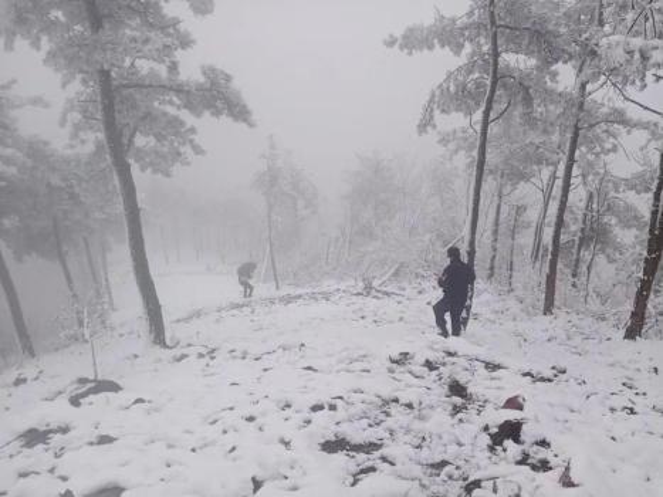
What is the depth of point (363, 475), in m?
4.770
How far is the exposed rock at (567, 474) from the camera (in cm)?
429.3
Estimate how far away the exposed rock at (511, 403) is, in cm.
582.2
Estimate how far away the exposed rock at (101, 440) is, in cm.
593.0
